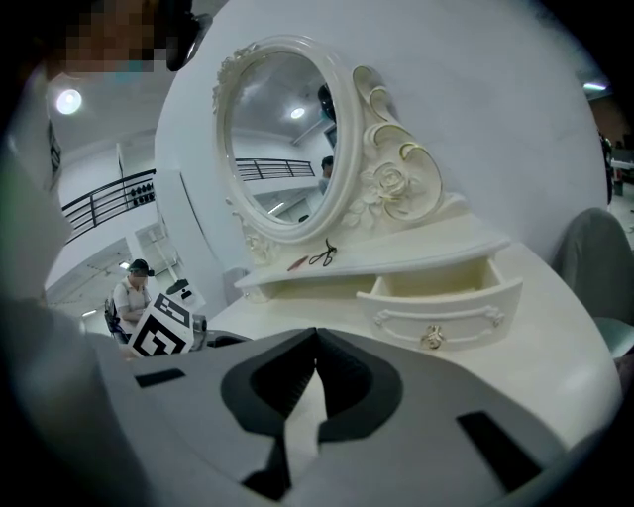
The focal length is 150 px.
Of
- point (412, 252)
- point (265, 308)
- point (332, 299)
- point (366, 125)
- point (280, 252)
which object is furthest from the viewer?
point (280, 252)

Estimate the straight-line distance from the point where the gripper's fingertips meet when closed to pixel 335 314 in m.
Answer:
0.189

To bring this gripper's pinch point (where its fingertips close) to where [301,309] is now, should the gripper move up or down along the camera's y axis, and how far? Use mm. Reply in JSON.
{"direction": "down", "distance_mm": 82}

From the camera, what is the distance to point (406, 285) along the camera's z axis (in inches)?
7.81

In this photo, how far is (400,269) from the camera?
6.66 inches

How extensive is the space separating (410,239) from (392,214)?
0.064 m

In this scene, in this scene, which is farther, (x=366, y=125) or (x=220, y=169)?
(x=220, y=169)

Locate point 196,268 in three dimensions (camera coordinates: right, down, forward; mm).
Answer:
(-939, 114, 946)

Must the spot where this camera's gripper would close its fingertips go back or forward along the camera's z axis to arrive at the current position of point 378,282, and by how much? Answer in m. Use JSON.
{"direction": "forward", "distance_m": 0.081}

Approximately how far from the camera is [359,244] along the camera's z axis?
0.319 m

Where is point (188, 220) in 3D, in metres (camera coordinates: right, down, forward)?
(-1.038, -0.266, 0.943)

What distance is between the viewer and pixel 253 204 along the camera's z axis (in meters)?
0.507

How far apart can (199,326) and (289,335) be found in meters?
0.171

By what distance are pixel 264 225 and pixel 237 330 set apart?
1.103 ft

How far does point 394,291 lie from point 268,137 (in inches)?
125.35

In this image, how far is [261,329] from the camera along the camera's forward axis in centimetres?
33.3

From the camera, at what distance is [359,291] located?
314 millimetres

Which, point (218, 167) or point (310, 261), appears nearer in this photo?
point (310, 261)

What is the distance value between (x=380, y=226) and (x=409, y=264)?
0.484 ft

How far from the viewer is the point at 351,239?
0.340 metres

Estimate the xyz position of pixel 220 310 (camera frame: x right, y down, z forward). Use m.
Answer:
(-0.784, 0.447, 1.010)

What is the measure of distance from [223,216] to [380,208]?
78.5cm

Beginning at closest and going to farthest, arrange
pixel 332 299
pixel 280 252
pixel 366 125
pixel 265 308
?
pixel 366 125 < pixel 332 299 < pixel 265 308 < pixel 280 252

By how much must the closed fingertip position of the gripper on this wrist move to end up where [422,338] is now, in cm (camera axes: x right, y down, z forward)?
(11.0, 3.2, 1.4)

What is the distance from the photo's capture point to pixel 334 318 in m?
0.268

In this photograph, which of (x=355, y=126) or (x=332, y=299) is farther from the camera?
(x=332, y=299)

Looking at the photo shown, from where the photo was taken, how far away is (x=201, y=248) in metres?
0.992
